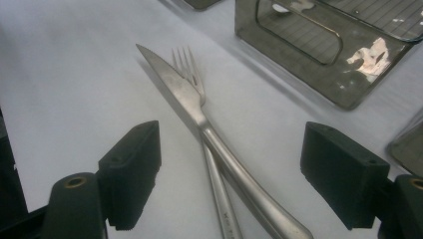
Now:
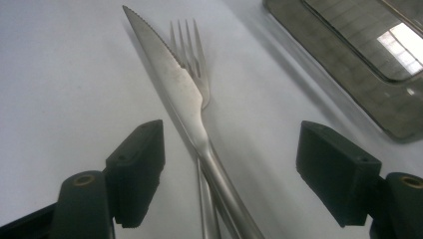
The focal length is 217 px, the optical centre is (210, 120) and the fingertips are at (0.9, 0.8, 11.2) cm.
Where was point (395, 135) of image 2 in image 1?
[344, 106]
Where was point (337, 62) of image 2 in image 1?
[293, 62]
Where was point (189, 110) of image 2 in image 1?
[191, 104]
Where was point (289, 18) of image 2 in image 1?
[256, 40]
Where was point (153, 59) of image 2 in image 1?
[161, 74]
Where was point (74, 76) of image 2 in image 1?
[101, 96]
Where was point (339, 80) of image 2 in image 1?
[297, 74]
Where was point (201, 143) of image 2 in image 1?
[203, 124]
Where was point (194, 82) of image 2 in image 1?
[192, 86]
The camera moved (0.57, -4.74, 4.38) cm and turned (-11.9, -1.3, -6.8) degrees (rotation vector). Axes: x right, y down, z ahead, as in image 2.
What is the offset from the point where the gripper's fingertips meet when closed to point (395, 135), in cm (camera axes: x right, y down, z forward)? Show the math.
Same point in image 1: (344, 106)
Lens distortion: small
Corrected for the turn = (344, 106) rotated by (11.9, 1.3, 6.8) degrees = (358, 76)
Shift in y = 76 - 135 = -59 px
Pixels from centre = 76 - 120 = -44 px
Depth = (focal length * move down - pixels from centre * move ahead) / shift = (217 * (-4.74) - (-44) * 4.38) / (-59) = (-1028.58 - (-192.72)) / (-59) = -835.86 / (-59) = 14.2 cm
Right of the camera = (x - centre x) * depth / focal length = (395 - 210) * 14.2 / 217 = 12.1 cm
Down from the camera = (y - centre y) * depth / focal length = (135 - 120) * 14.2 / 217 = 1.0 cm
Offset = (right, down, depth) - fingertips = (12.1, 1.0, 14.2) - (0.9, 0.8, 11.2) = (11.2, 0.2, 3.0) cm
Would the fingertips close on that exact spot? no
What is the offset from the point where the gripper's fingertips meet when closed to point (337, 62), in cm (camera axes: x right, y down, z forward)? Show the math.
Same point in image 1: (293, 62)
Lens distortion: small
Corrected for the turn = (293, 62) rotated by (11.9, 1.3, 6.8) degrees = (315, 21)
Shift in y = 21 - 62 = -41 px
Pixels from centre = 21 - 120 = -99 px
Depth = (focal length * move down - pixels from centre * move ahead) / shift = (217 * (-4.74) - (-99) * 4.38) / (-41) = (-1028.58 - (-433.62)) / (-41) = -594.96 / (-41) = 14.5 cm
Right of the camera = (x - centre x) * depth / focal length = (337 - 210) * 14.5 / 217 = 8.5 cm
Down from the camera = (y - centre y) * depth / focal length = (62 - 120) * 14.5 / 217 = -3.9 cm
Offset = (right, down, depth) - fingertips = (8.5, -3.9, 14.5) - (0.9, 0.8, 11.2) = (7.6, -4.7, 3.3) cm
Would the fingertips close on that exact spot? no
